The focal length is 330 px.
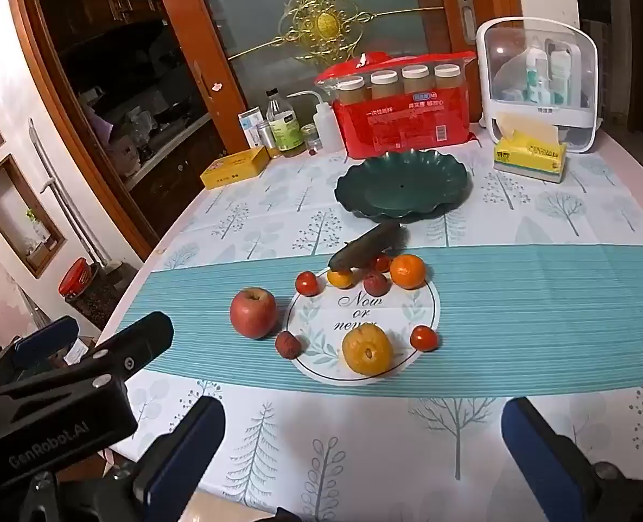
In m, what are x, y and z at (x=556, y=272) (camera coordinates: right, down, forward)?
(0.306, 0.006, 0.355)

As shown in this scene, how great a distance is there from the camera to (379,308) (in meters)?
0.408

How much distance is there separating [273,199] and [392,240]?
0.353m

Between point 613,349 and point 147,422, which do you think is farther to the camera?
point 147,422

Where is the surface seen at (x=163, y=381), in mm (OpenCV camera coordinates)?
(-243, 171, 432)

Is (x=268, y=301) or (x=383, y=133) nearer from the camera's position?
(x=268, y=301)

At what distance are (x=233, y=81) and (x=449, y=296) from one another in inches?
33.83

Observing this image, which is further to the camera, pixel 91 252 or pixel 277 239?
pixel 91 252

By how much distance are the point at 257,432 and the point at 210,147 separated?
2.084 metres

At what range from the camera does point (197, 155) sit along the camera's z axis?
192.4cm

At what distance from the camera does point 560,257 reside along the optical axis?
0.370 meters

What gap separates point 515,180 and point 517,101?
0.185 m

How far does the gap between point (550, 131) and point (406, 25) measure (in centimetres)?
46.1

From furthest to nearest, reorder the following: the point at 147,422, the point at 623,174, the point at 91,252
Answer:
the point at 91,252 → the point at 623,174 → the point at 147,422

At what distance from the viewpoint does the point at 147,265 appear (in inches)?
28.16

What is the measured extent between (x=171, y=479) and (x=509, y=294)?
0.397 metres

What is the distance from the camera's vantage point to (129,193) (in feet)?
4.475

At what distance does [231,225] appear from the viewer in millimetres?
694

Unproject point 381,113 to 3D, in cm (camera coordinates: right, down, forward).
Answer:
(11.6, -31.5, 64.0)

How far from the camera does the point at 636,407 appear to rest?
195mm

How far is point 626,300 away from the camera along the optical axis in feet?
0.932

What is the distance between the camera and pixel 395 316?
390 mm

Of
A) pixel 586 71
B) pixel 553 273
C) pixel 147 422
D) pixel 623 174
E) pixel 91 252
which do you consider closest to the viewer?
pixel 553 273
